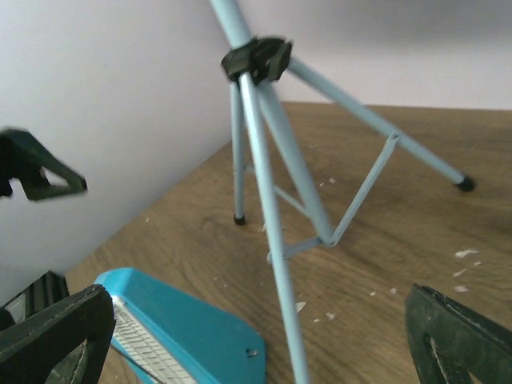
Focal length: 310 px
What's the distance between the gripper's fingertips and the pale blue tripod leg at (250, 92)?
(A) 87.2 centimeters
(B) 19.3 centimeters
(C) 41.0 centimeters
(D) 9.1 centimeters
(B) 19.3 centimeters

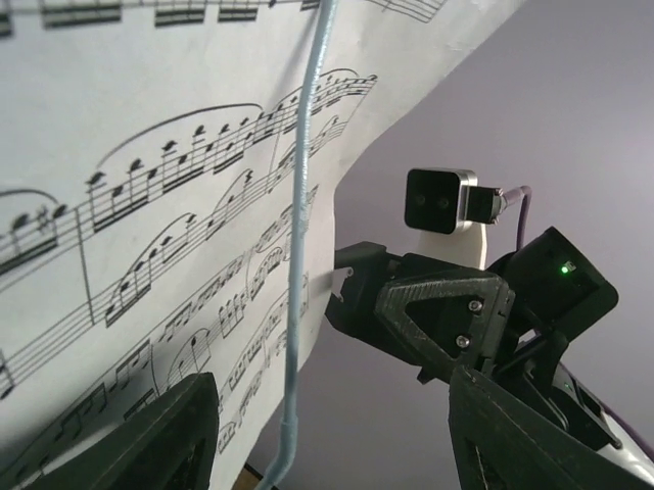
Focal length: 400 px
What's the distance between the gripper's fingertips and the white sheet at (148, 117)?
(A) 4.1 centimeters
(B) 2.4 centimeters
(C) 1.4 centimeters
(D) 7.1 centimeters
(D) 7.1 centimeters

